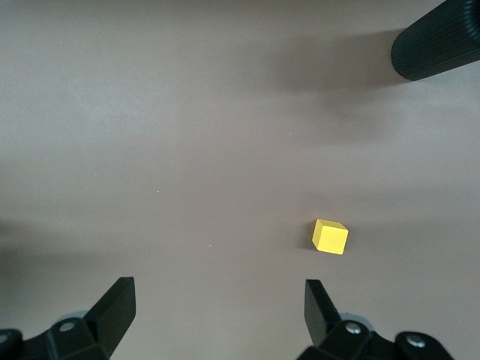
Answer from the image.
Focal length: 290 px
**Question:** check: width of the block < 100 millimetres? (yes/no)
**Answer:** yes

